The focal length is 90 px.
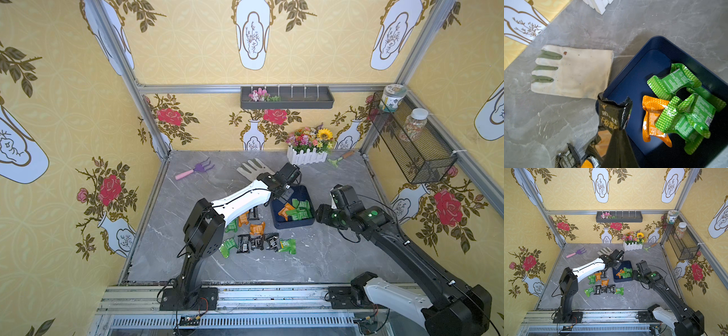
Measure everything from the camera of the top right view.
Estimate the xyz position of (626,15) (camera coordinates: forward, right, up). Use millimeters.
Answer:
(252, 30, 176)

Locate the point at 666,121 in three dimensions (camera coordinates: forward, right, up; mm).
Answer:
(183, 98, -68)

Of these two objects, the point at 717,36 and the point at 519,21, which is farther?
the point at 519,21

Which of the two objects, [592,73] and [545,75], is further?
[545,75]

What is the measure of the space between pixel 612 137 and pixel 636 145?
0.164m

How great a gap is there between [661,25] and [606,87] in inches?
7.74

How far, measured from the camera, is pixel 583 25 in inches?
11.22

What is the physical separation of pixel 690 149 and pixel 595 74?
0.809 feet

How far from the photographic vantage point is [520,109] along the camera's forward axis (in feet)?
1.021

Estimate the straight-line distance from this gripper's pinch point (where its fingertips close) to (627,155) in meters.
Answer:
0.038

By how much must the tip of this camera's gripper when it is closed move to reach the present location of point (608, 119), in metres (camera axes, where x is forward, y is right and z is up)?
(0.006, -0.010, 0.012)

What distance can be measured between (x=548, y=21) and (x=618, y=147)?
434mm

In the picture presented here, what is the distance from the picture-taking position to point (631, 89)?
0.743 ft

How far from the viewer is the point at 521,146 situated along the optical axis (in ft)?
0.965

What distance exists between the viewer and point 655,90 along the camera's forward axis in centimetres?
20.3

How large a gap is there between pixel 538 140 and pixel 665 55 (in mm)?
408

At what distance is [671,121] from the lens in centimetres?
18.0

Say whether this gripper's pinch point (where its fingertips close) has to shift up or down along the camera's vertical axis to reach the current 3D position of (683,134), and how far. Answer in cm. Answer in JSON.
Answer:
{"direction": "down", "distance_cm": 3.9}

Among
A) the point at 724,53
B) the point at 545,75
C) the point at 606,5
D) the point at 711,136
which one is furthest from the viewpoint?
the point at 545,75

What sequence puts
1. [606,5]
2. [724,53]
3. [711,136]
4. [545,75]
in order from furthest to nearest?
[545,75]
[606,5]
[724,53]
[711,136]

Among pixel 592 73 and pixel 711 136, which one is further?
pixel 592 73

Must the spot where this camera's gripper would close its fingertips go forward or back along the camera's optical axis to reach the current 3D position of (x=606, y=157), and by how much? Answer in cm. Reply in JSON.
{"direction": "back", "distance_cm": 3.2}

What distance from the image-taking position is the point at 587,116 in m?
0.251

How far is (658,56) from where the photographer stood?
0.218 metres

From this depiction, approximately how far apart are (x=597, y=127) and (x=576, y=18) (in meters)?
0.315

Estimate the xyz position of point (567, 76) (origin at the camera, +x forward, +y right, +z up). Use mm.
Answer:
(268, -136, 21)

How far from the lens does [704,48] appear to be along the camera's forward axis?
198 millimetres
